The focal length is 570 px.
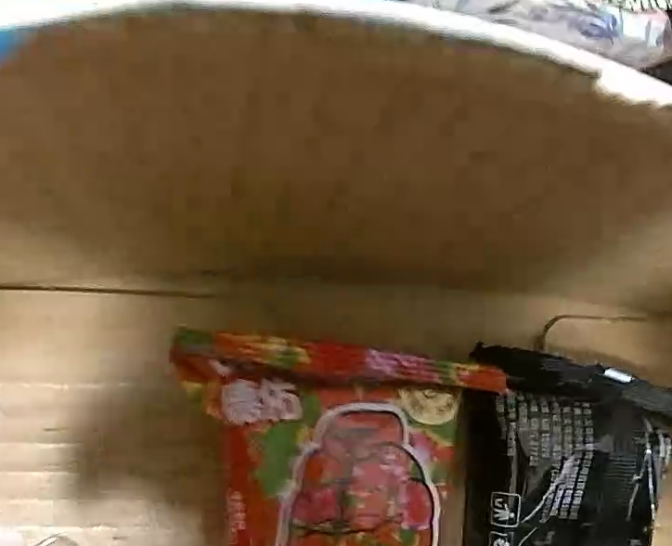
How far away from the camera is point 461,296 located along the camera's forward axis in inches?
6.47

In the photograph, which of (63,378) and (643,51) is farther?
(643,51)

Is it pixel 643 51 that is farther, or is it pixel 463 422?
pixel 643 51

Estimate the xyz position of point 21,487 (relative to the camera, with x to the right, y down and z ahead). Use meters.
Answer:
(-0.092, 0.056, 0.138)

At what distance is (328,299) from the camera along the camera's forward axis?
157 millimetres

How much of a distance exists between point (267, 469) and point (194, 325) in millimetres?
47

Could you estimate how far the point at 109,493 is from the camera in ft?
0.466

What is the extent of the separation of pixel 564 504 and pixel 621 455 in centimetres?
2.4

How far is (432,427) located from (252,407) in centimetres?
4.6

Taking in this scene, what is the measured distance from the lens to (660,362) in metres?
0.181

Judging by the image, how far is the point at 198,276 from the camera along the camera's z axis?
0.492ft

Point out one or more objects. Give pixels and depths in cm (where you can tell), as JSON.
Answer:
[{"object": "cardboard box", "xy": [240, 168]}, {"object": "black snack packet", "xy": [577, 501], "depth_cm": 14.3}, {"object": "red flowered snack packet", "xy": [335, 528], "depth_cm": 12.6}]

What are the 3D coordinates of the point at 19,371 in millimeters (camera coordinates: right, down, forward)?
(-89, 23, 142)

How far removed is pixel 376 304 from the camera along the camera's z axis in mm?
160

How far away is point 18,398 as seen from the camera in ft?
0.462

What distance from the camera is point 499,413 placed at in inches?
5.76

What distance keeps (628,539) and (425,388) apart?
8.3 centimetres
